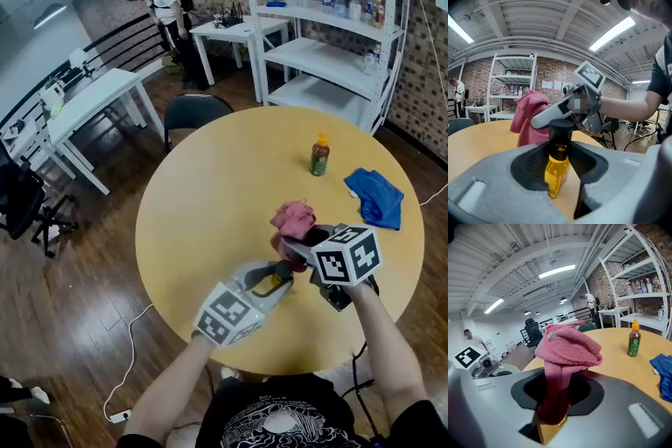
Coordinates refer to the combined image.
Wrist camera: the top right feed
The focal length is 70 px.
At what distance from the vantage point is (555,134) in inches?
3.00

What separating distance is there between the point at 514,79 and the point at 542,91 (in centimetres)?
83.5

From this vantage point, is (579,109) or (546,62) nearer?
(579,109)

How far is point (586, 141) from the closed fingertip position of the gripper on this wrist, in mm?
367

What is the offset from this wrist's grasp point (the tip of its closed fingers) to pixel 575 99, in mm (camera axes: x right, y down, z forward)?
(25, -74, 14)

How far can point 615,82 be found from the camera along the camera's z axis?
2.801 m

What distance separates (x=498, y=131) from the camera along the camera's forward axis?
1.215 feet

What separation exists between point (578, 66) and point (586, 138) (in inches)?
99.06

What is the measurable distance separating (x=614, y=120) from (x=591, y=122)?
1.713 metres

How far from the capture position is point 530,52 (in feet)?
5.015

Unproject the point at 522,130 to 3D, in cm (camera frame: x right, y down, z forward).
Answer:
(-8.2, 4.0, 12.9)

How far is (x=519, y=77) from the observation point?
1.088 metres

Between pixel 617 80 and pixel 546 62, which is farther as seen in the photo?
pixel 617 80

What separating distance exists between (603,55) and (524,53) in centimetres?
269.4

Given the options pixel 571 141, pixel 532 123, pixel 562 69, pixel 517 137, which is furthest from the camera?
pixel 562 69

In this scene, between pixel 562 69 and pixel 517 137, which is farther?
pixel 562 69

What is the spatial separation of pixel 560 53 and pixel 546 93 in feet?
4.939

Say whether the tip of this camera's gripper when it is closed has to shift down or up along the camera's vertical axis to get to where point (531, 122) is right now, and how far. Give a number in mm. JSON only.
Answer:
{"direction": "up", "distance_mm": 29}

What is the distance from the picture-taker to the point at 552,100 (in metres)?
2.011

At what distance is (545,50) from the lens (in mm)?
1637

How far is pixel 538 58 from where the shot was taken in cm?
164.0

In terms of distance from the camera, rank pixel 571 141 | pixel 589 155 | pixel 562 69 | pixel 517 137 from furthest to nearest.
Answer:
pixel 562 69, pixel 517 137, pixel 571 141, pixel 589 155

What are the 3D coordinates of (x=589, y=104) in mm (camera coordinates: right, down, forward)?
(57, -14, 123)

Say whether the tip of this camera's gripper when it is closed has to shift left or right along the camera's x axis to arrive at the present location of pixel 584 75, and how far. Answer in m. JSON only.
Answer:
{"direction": "right", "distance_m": 0.041}

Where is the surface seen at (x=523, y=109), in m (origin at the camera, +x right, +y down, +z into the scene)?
(-0.072, -0.004, 0.120)

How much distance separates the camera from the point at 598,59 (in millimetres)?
1689

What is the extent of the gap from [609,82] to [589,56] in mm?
1677
